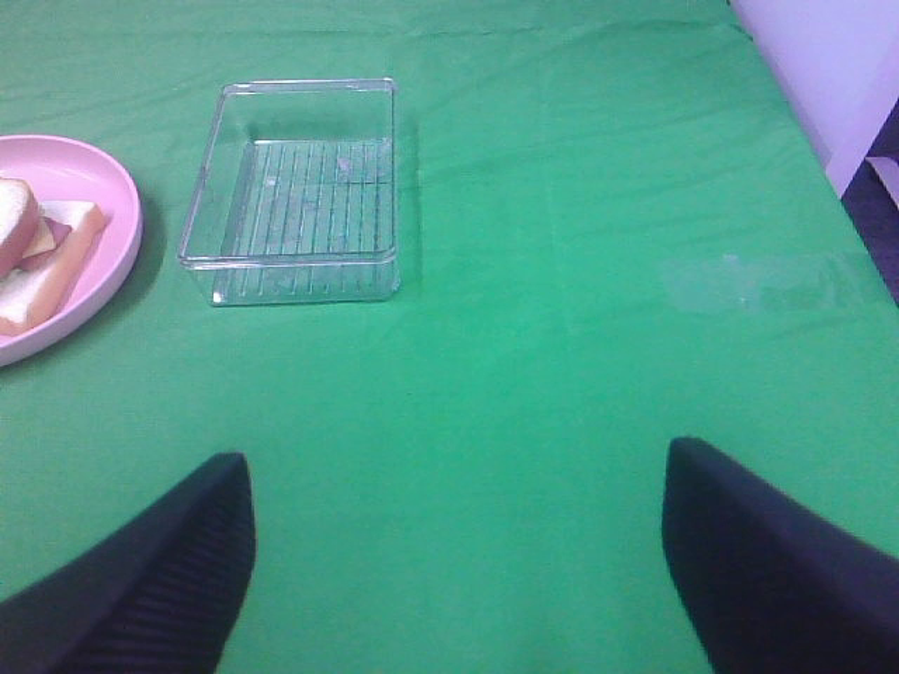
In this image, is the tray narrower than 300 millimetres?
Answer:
Yes.
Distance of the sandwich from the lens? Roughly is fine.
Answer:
Close to 445 millimetres.
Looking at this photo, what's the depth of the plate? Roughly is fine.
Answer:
Depth: 506 millimetres.
